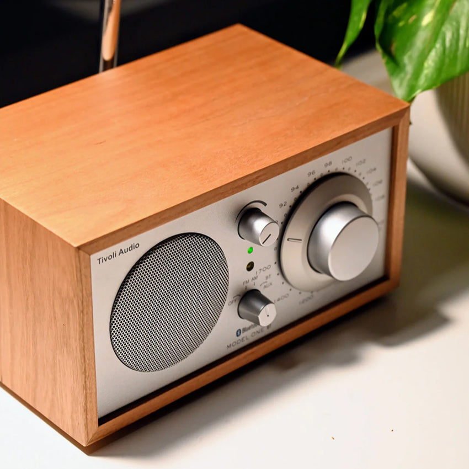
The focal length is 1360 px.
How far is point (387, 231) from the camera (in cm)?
75.9
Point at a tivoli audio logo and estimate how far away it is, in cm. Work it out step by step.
Location: (117, 253)
Edge pixels: (97, 261), (139, 244)
Span in the image = sqrt((139 - 97)^2 + (261 - 244)^2) = 45 px
Real span ≈ 2.1 cm
Depth = focal length * real span / span in the image = 1360 * 2.1 / 45 = 63.5 cm
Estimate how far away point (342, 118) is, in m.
0.712
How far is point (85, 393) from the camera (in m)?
0.646
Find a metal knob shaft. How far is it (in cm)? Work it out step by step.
Location: (342, 241)
Edge pixels: (326, 274), (359, 209)
Span in the image = sqrt((359 - 326)^2 + (274 - 209)^2) = 73 px
Real span ≈ 3.8 cm
Depth = focal length * real span / span in the image = 1360 * 3.8 / 73 = 70.8 cm
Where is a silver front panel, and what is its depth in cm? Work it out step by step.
Location: (238, 259)
Edge pixels: (97, 365), (388, 162)
Span in the image = sqrt((388 - 97)^2 + (365 - 162)^2) = 355 px
Real span ≈ 18.1 cm
Depth = focal length * real span / span in the image = 1360 * 18.1 / 355 = 69.3 cm
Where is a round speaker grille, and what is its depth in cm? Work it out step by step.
Location: (169, 302)
Edge pixels: (127, 365), (210, 238)
Span in the image = sqrt((210 - 127)^2 + (365 - 238)^2) = 152 px
Real span ≈ 7.4 cm
Depth = focal length * real span / span in the image = 1360 * 7.4 / 152 = 66.2 cm
